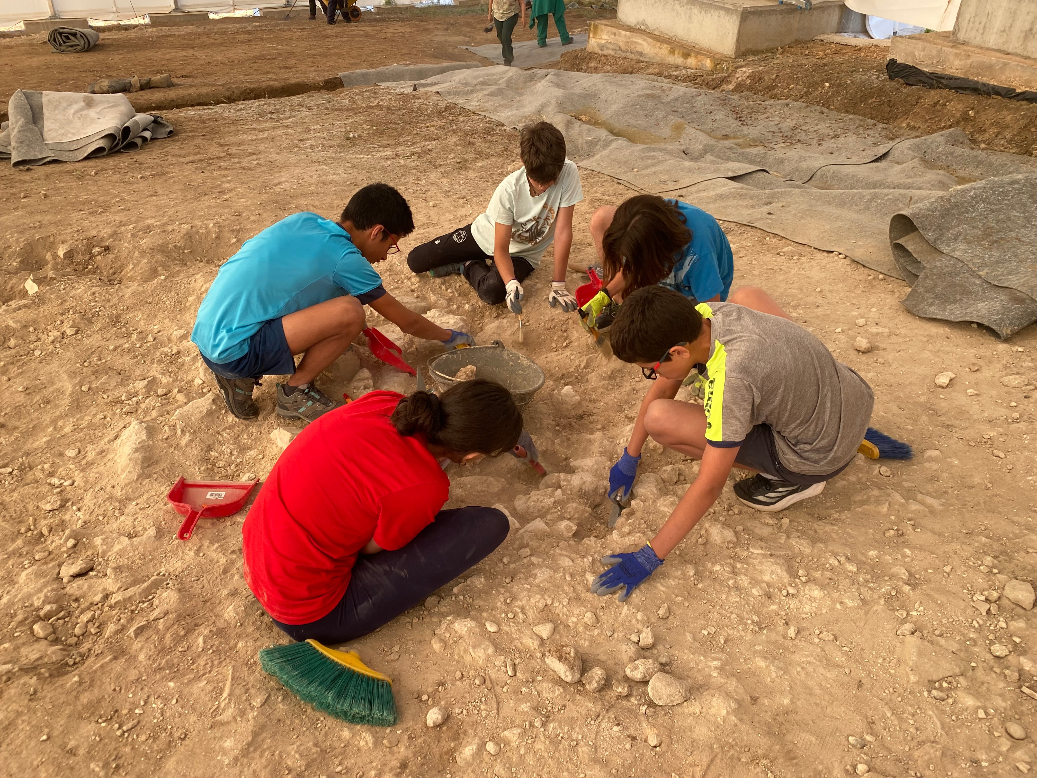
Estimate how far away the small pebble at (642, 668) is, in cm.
177.7
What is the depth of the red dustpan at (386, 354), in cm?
311.3
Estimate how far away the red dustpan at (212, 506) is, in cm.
235.2
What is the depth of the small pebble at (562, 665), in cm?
180.1
